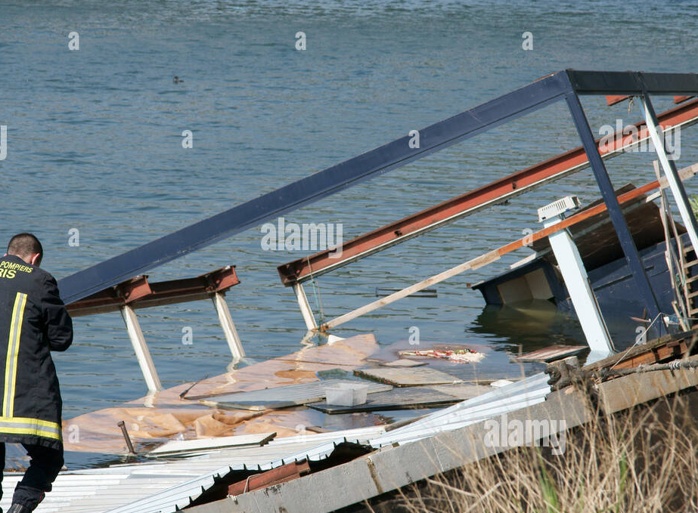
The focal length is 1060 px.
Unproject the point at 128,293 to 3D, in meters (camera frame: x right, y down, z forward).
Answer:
(-2.41, 0.40, 11.53)

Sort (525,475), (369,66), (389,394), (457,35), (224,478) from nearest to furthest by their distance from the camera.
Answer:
(525,475) → (224,478) → (389,394) → (369,66) → (457,35)

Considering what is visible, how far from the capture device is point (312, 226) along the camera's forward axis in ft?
65.3

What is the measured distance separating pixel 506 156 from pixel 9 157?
1171cm

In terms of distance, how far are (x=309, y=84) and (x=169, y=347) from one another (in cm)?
2140

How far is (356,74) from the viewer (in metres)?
37.0

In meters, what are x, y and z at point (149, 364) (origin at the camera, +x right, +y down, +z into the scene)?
(-2.21, 1.20, 11.68)

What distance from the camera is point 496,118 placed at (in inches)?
348

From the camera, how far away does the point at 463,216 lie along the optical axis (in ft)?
41.5

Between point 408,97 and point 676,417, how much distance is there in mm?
26496

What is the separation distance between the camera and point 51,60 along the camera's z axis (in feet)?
123

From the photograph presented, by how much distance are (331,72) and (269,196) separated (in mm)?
28765

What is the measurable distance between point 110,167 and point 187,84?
10789mm

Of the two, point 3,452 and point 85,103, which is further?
point 85,103

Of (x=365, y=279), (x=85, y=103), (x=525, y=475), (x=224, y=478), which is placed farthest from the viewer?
(x=85, y=103)

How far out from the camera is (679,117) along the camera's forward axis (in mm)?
12244

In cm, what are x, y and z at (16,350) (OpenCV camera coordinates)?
(-184, 52, 581)

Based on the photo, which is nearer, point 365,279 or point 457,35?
point 365,279

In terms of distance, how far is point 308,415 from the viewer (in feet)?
32.8

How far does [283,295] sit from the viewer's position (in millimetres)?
16869

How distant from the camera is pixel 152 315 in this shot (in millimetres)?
16415

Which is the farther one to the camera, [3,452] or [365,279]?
[365,279]

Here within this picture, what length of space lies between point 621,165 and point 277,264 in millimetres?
9283
